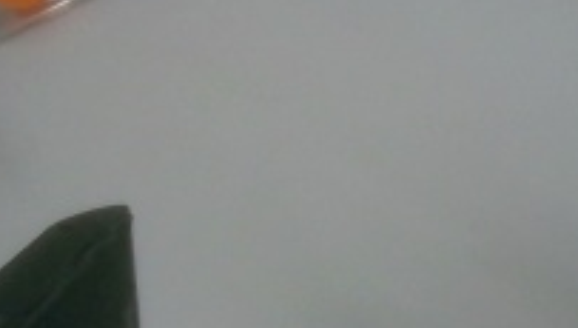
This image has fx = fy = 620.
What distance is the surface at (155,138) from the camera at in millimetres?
roughly 280 millimeters
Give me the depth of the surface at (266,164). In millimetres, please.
roughly 263 millimeters
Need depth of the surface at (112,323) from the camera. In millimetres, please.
roughly 82 millimeters
